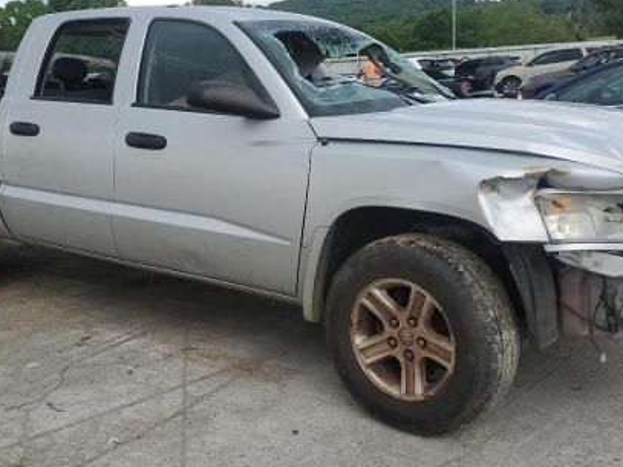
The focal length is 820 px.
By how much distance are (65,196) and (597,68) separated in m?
5.62

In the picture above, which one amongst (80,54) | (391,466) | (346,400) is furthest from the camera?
(80,54)

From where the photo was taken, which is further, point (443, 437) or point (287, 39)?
point (287, 39)

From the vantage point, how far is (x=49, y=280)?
591 centimetres

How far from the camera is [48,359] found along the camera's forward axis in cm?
437

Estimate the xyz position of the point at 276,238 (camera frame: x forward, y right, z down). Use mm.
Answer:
(3823, -165, 21)

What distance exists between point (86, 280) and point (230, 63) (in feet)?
8.21

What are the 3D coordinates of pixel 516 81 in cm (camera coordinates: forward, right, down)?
(2685, 664, -492)

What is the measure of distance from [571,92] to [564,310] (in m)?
5.37

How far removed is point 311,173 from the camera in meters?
3.66

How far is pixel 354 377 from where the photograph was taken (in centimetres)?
360

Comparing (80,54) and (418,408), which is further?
(80,54)

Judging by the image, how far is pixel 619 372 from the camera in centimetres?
414

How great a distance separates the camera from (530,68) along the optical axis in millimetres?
27664

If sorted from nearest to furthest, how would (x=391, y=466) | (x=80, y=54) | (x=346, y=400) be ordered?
(x=391, y=466), (x=346, y=400), (x=80, y=54)

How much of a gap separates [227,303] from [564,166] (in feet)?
8.90

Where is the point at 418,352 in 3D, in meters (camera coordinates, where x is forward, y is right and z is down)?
(3.43, 0.44, 0.49)

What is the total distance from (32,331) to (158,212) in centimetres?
126

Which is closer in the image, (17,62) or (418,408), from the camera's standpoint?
(418,408)

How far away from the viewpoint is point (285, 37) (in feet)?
13.8

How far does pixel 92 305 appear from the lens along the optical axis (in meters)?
5.29

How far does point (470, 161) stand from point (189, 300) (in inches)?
104

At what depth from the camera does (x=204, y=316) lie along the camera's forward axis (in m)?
5.05
